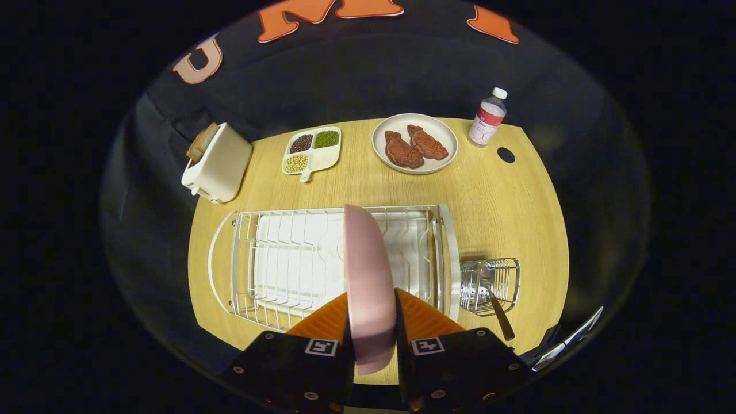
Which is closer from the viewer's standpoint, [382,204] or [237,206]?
[382,204]

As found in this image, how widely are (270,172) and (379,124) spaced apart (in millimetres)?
307

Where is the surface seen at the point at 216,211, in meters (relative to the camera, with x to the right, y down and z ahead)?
(-0.458, -0.010, 0.408)

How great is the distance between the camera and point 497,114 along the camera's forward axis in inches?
10.65

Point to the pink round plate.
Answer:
(368, 276)

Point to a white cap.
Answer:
(500, 94)

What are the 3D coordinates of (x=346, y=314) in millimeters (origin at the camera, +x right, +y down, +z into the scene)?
(-17, 72, 102)

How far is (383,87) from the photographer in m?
0.386

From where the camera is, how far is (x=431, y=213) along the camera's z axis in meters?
0.338

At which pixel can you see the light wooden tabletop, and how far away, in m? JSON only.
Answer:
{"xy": [506, 201], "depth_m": 0.335}

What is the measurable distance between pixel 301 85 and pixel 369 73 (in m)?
0.189

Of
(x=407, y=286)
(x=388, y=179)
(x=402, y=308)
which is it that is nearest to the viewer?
(x=402, y=308)

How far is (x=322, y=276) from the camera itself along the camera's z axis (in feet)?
1.051

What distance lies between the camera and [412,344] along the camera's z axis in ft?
0.212

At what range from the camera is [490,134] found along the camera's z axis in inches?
13.10

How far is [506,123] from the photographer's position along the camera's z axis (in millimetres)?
429

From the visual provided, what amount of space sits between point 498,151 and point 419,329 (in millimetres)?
491

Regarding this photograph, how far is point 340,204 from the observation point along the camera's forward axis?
0.372 meters

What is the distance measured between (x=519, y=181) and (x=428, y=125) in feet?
0.903

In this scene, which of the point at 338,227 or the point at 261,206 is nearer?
the point at 338,227
